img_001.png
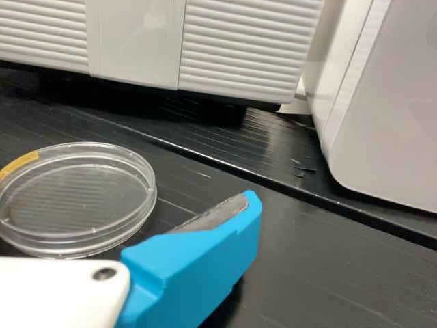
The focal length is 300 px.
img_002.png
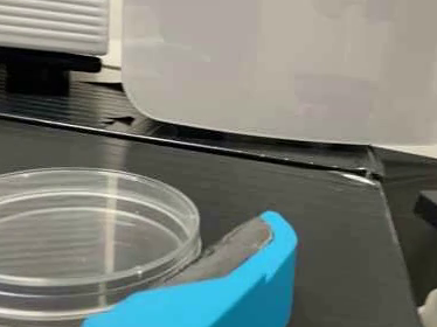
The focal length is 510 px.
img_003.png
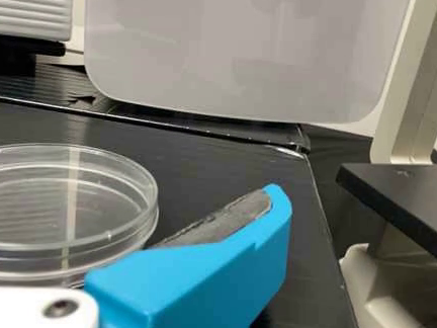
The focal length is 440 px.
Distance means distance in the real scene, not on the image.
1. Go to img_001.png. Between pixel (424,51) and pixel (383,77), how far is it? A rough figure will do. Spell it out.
one inch
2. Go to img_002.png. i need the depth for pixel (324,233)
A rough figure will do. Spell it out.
ten inches
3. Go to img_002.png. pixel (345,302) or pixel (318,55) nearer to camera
pixel (345,302)
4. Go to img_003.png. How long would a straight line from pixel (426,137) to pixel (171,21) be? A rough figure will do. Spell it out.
nine inches
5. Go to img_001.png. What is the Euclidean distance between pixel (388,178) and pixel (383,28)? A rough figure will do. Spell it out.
four inches
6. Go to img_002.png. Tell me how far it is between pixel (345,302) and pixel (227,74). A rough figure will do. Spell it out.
eight inches
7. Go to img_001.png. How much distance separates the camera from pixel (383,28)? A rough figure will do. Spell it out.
seven inches
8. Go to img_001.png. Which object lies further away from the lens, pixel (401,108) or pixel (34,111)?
pixel (34,111)
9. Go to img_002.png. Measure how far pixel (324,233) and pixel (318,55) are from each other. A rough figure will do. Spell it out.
six inches
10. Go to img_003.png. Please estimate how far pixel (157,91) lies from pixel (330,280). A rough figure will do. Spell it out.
nine inches
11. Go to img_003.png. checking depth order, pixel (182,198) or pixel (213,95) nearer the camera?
pixel (182,198)
